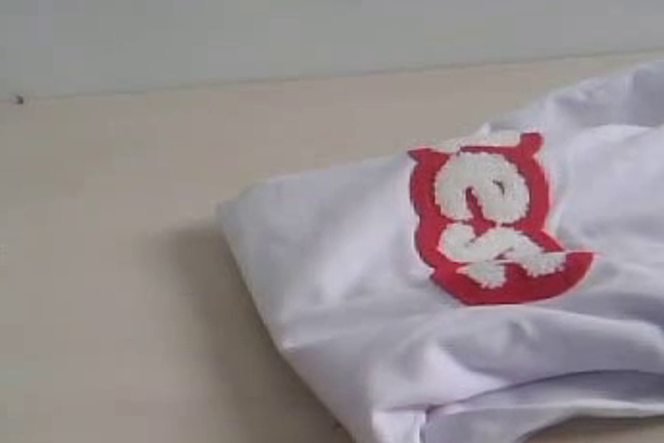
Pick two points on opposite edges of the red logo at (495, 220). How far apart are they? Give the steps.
Physical size ≈ 6.8 cm
Edge pixels: (417, 237), (548, 210)
Apparent size = √((548 - 417)² + (237 - 210)²) = 134 px
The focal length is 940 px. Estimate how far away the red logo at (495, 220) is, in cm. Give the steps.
Distance from the camera = focal length · physical size / apparent size = 940 · 6.8 / 134 = 47.7 cm
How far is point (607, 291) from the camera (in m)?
0.377
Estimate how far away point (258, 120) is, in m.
0.629
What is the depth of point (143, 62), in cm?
67.3
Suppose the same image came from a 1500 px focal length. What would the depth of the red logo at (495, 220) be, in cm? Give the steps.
Distance from the camera = focal length · physical size / apparent size = 1500 · 6.8 / 134 = 76.1 cm
